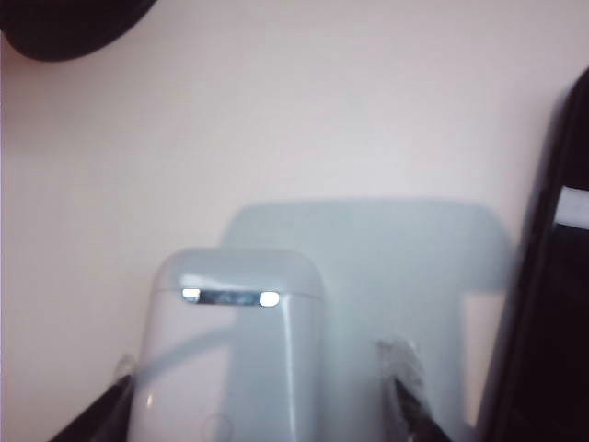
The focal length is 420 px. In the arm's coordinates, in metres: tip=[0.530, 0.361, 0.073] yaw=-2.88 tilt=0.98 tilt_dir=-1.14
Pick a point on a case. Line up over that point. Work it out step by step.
Case: pixel (235, 354)
Spot straight below the gripper: (260, 382)
Error right in the image ≈ -0.005 m
Error up in the image ≈ 0.005 m
Image right, in the arm's axes = (cos(yaw), sin(yaw)) = (cos(-2.88), sin(-2.88)) = (-0.966, -0.259)
Image up, in the arm's axes = (-sin(yaw), cos(yaw)) = (0.259, -0.966)
Move = error right · image right + error up · image up = -0.005 · (-0.966, -0.259) + 0.005 · (0.259, -0.966) = (0.006, -0.004) m
Goal = tip + move = (0.530, 0.361) + (0.006, -0.004) = (0.536, 0.357) m
Length of the move = √(0.006² + (-0.004)²) = 0.007 m
Already lined up (within 0.02 m)? 0.007 < 0.02, so yes
